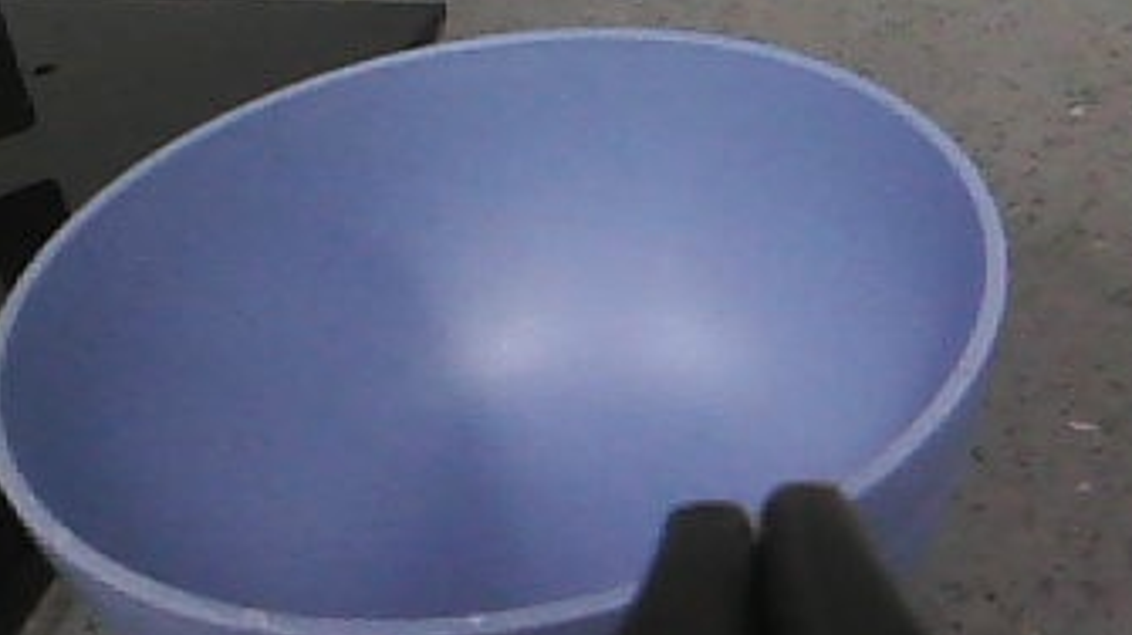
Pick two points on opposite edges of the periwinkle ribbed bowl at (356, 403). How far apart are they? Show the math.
Real size ≈ 14.0 cm
Edges: (89, 597), (945, 135)
Size in pixels = √((945 − 89)² + (597 − 135)²) = 973 px
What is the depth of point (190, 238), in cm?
28.8
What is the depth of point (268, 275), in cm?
30.1
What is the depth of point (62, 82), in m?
0.447
